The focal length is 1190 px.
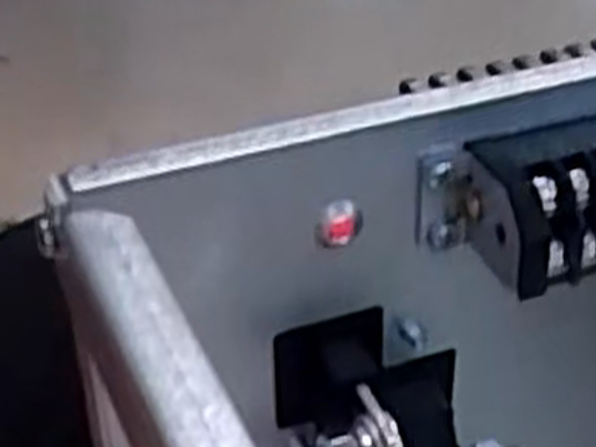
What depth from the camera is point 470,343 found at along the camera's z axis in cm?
28.6

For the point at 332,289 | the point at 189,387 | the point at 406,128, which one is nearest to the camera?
the point at 189,387

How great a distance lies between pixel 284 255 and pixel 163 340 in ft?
0.252

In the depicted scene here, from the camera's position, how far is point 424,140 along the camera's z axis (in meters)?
0.245

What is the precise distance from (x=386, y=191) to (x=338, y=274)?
0.87 inches

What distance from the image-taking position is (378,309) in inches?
10.52

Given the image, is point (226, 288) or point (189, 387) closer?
point (189, 387)

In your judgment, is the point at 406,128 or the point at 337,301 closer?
the point at 406,128

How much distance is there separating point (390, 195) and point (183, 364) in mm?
94

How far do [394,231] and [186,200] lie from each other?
5.1 centimetres

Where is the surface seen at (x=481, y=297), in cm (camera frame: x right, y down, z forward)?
(4.3, 1.7, 27.6)

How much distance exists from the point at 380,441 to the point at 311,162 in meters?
0.061

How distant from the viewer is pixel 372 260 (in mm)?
264

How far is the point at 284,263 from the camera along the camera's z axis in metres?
0.255

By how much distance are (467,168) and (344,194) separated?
28mm

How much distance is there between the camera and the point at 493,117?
0.247 m

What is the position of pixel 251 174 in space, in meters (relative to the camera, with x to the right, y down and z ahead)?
(-0.009, -0.009, 0.231)

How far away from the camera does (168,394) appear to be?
0.170m

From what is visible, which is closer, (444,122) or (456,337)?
(444,122)

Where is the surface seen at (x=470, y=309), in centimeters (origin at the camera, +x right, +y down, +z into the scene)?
(4.0, 2.0, 27.6)

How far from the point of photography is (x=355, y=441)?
9.72 inches

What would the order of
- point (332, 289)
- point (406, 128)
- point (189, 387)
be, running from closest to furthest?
point (189, 387) < point (406, 128) < point (332, 289)

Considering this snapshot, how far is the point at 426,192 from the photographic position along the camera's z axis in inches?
10.12
